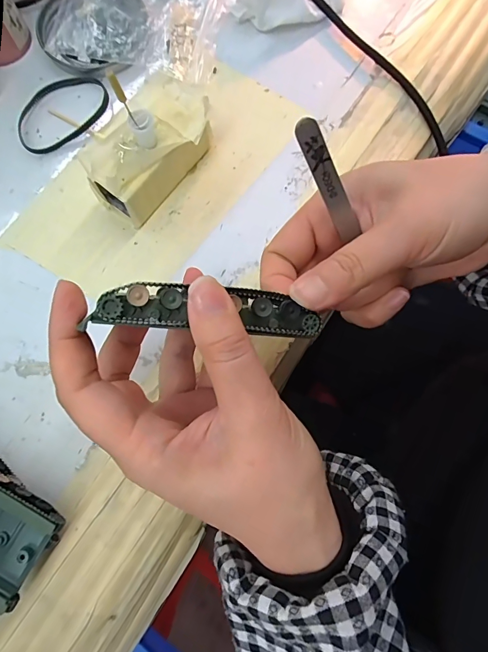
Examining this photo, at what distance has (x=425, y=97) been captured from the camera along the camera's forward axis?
0.263 m

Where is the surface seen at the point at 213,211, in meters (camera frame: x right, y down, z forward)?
(-0.020, -0.076, 0.251)

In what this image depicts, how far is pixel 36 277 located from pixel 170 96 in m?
0.140

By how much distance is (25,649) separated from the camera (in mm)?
188

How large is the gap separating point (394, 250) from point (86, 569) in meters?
0.215

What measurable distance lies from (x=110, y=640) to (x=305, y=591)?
118mm

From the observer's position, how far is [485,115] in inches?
18.03

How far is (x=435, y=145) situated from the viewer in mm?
265

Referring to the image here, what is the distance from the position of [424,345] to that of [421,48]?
0.277m

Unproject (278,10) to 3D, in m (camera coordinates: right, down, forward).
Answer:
(0.025, -0.229, 0.275)

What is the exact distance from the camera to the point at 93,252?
0.805 ft

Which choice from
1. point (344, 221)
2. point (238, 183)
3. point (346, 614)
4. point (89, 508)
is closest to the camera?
point (346, 614)

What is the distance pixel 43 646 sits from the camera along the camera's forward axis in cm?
19.0

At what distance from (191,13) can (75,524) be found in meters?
0.346

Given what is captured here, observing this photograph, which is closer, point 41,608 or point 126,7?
point 41,608

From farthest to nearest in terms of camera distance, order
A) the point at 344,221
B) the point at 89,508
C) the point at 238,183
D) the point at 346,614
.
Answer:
the point at 238,183 → the point at 89,508 → the point at 344,221 → the point at 346,614

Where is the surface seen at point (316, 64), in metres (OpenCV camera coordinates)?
(0.053, -0.192, 0.278)

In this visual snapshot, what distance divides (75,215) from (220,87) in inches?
5.48

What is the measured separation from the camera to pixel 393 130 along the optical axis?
0.862 ft

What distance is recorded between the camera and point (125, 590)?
0.196m

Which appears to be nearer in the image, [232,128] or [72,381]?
[72,381]

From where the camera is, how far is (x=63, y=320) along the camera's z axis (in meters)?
0.146

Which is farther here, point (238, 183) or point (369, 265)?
point (238, 183)
